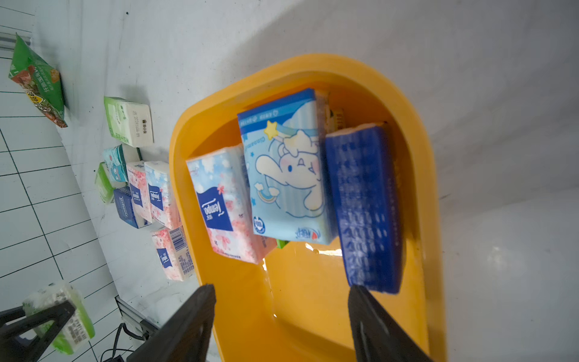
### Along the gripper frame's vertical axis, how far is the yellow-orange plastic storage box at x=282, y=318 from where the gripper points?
Down 5.3 in.

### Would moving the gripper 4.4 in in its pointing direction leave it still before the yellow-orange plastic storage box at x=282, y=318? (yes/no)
No.

